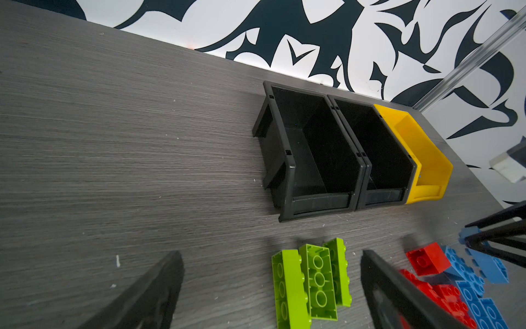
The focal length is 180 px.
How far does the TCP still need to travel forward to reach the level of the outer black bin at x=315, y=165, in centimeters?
22.4 cm.

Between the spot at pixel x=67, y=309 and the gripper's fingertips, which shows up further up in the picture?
The gripper's fingertips.

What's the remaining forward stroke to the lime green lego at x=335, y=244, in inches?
3.6 in.

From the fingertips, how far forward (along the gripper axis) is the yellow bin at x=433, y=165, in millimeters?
260 mm.

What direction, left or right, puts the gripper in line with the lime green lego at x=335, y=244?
Right.

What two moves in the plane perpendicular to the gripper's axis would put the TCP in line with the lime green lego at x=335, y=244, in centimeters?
Right: 8.2 cm; down: 10.1 cm.

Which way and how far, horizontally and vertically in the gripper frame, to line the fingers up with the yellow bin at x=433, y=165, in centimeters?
Right: 33.2 cm; down: 9.0 cm.

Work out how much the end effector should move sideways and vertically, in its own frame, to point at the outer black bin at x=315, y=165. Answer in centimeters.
Right: 8.4 cm; down: 7.0 cm.

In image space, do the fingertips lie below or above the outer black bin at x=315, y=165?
Below.

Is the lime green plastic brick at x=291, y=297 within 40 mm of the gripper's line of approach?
No.

